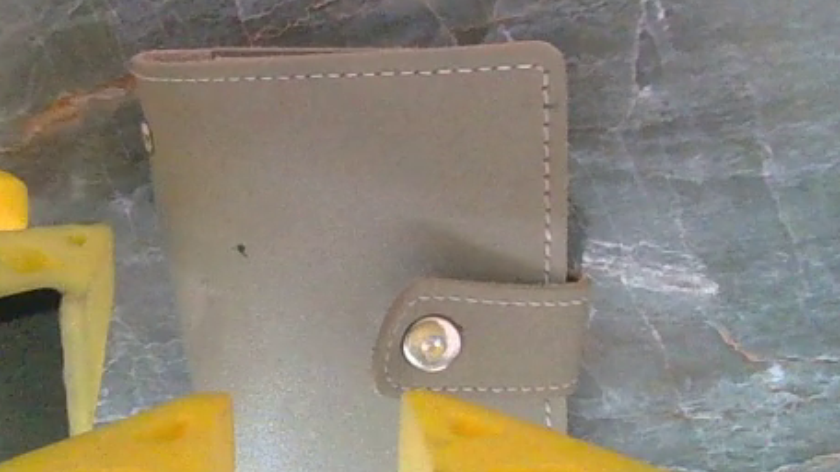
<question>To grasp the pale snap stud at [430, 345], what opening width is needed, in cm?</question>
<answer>1.1cm</answer>
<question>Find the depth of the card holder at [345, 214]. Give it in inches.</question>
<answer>5.1in</answer>
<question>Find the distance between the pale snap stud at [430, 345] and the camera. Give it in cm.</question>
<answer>12.3cm</answer>
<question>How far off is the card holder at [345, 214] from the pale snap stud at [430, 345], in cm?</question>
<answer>2.7cm</answer>
